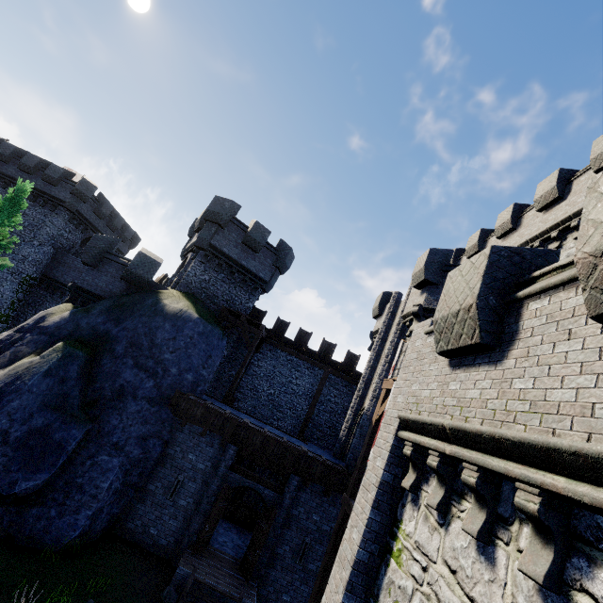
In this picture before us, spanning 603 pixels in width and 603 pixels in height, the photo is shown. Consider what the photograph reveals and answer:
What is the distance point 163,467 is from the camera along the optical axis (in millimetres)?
13000

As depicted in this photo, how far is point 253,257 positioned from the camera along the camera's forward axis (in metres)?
20.9

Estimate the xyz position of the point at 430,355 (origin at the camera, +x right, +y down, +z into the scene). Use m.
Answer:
(2.89, 1.22, 6.78)

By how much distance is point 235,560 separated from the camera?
1262 cm

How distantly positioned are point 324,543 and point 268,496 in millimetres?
3052

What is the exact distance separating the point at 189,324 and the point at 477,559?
47.3ft

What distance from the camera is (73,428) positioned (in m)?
11.4

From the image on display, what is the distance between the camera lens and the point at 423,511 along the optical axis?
5.44 metres

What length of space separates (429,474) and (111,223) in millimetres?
36800

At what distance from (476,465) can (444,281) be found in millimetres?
12219

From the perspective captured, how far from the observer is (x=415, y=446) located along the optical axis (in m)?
6.06

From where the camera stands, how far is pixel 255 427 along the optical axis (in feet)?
45.6

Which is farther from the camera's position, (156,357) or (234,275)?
(234,275)

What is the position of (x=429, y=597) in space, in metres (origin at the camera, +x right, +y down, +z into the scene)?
(1.89, 4.38, 4.46)

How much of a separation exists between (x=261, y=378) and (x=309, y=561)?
35.0 feet

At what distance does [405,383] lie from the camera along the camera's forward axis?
7.35 m

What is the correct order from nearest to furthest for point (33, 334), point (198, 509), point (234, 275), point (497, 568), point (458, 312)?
point (497, 568) < point (458, 312) < point (198, 509) < point (33, 334) < point (234, 275)

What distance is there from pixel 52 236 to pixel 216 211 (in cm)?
1890

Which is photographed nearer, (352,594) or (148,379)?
(352,594)

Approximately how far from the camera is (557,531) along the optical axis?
3109mm

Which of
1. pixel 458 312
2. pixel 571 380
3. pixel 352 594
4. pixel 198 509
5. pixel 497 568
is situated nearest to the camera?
pixel 571 380

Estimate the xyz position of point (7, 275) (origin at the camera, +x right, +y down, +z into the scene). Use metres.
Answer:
(-24.38, -2.15, 24.97)

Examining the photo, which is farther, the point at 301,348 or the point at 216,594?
the point at 301,348
